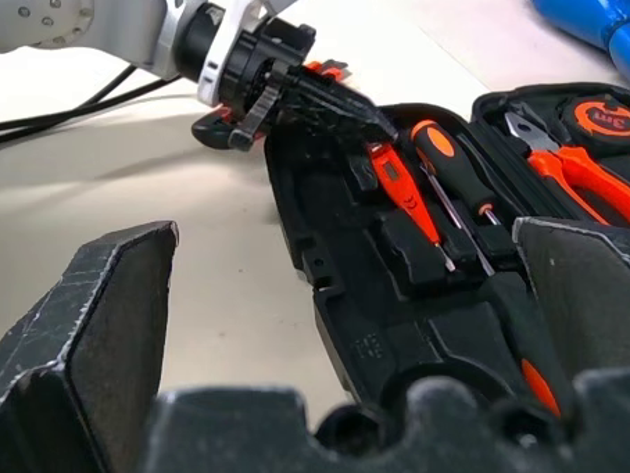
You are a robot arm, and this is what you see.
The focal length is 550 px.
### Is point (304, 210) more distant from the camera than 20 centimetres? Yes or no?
yes

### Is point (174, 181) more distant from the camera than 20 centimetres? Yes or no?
yes

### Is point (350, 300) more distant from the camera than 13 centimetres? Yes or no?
yes

